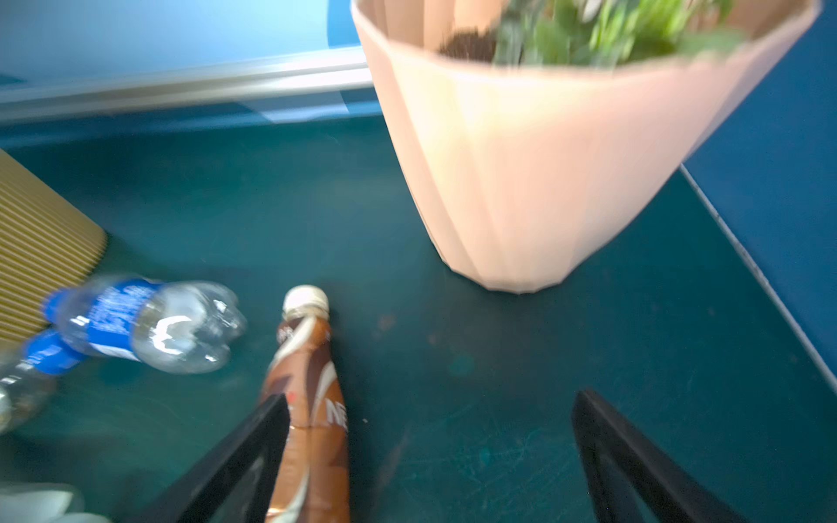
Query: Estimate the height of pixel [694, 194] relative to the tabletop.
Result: 0 mm.
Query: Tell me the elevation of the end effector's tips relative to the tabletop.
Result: 125 mm.
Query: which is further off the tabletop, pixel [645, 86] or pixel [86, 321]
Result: Pixel [645, 86].
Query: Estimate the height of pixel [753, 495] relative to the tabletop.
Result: 0 mm.
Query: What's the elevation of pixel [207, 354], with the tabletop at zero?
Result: 29 mm.
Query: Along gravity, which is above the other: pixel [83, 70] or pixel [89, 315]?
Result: Pixel [83, 70].
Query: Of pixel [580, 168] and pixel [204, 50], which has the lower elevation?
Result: Pixel [204, 50].
